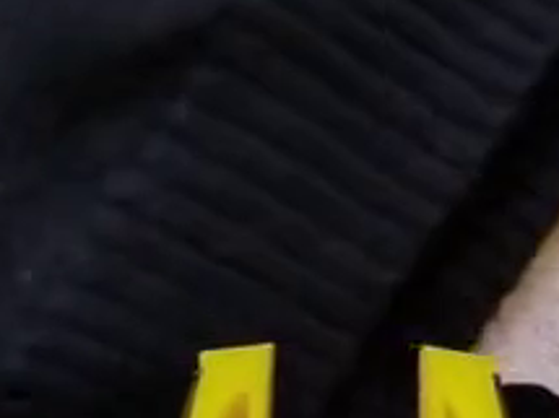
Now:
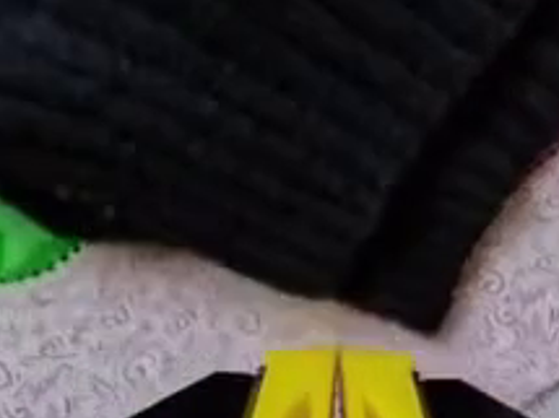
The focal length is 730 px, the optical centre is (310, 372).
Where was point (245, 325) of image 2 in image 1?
out of view
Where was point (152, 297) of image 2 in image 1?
out of view
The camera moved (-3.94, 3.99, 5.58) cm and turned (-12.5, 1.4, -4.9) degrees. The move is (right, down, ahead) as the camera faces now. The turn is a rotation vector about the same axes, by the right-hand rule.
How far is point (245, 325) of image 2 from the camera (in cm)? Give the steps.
In image 1: out of view, so can't triangulate
Estimated depth ≈ 18.6 cm
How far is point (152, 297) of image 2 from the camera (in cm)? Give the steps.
In image 1: out of view, so can't triangulate
Estimated depth ≈ 18.1 cm
